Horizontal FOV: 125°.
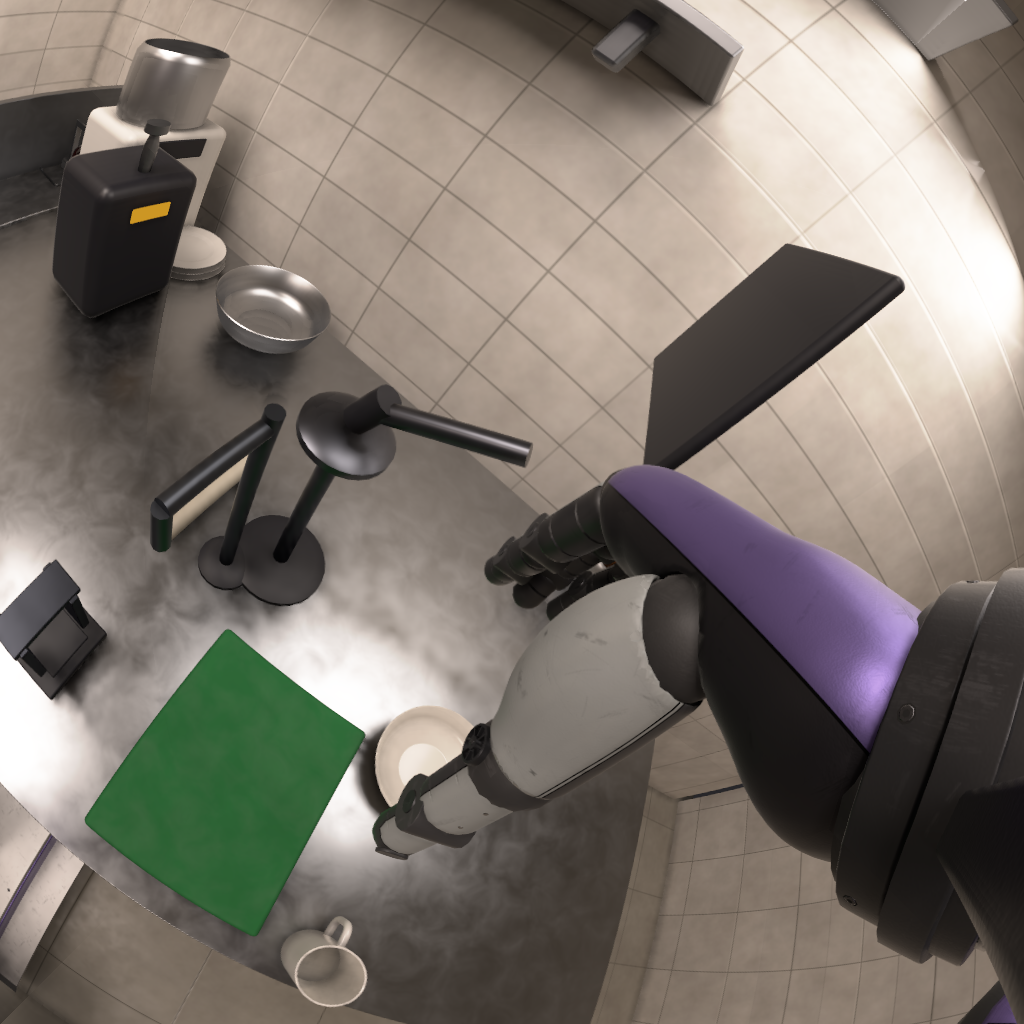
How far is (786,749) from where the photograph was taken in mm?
74

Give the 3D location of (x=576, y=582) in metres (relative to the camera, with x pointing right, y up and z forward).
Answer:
(0.048, -0.053, 0.347)

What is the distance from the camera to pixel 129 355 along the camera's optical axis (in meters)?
0.660

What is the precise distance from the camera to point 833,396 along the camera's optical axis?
0.850 m

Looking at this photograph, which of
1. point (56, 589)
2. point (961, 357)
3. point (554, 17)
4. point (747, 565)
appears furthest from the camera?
point (961, 357)

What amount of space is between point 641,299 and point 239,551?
88.8cm

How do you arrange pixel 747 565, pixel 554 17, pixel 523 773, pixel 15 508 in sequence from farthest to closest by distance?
pixel 554 17 → pixel 15 508 → pixel 523 773 → pixel 747 565

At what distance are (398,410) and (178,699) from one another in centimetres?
47.4

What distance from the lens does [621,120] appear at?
0.668 meters

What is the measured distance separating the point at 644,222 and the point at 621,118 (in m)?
0.226

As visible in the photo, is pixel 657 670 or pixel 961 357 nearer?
pixel 657 670

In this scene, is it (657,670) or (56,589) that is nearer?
(657,670)

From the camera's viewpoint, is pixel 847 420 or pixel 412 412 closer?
pixel 412 412

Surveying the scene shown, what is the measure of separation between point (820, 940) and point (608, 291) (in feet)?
7.727

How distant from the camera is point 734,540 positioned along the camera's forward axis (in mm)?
119

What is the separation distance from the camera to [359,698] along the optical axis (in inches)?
26.05

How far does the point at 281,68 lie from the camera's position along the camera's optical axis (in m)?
0.700

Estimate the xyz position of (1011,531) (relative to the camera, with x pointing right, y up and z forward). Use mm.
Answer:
(1448, -57, 801)

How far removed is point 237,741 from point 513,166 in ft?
3.660

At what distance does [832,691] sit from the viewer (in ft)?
0.230

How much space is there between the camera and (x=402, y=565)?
33.55 inches

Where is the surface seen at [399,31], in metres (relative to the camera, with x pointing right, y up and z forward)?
(-0.248, 1.057, 0.620)

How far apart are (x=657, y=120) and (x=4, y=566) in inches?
51.84
